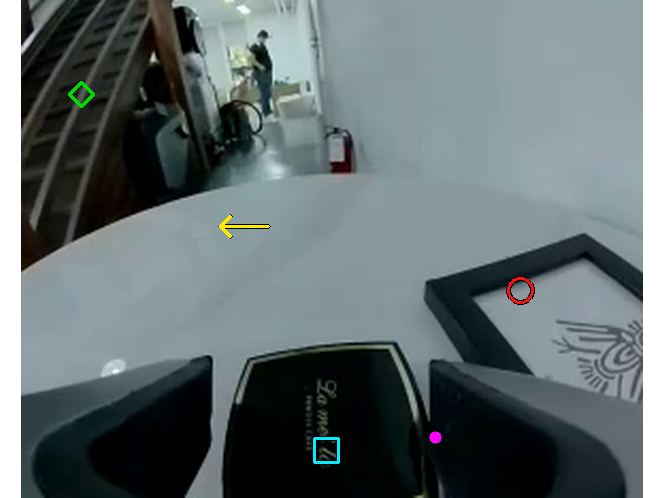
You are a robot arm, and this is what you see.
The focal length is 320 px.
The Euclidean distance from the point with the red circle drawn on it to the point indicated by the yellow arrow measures 0.232 m.
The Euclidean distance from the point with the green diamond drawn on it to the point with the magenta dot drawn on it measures 1.857 m.
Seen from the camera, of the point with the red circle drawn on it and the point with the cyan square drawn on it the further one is the point with the red circle drawn on it.
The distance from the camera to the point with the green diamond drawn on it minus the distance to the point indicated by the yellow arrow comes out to 0.932 m.
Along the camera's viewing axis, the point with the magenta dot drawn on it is 0.088 m out.
